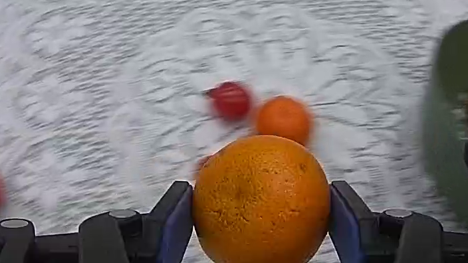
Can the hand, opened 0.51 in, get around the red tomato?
No.

